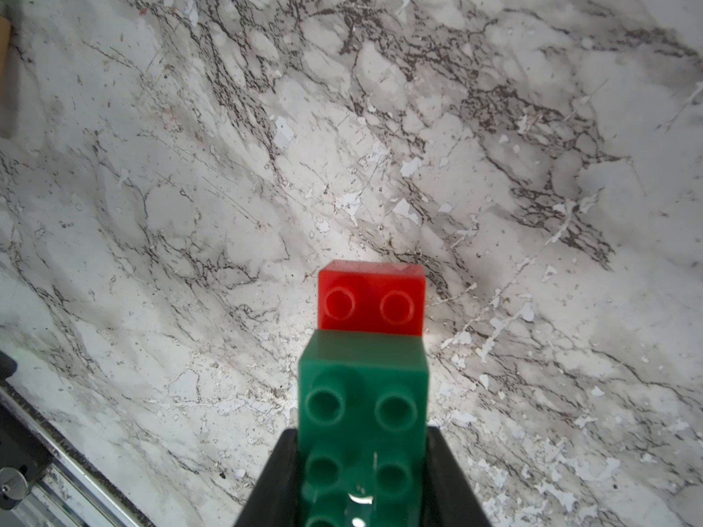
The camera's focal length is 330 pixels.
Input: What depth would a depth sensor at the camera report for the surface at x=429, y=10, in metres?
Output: 0.183 m
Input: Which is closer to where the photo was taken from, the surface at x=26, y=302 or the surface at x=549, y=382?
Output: The surface at x=549, y=382
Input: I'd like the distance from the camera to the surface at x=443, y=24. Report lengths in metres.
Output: 0.183 m
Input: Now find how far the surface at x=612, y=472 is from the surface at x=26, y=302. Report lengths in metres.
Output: 0.438 m
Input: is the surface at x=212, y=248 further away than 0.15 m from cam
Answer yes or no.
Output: Yes
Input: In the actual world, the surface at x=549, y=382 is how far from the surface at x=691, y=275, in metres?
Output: 0.093 m
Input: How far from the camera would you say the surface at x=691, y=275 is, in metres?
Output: 0.183 m
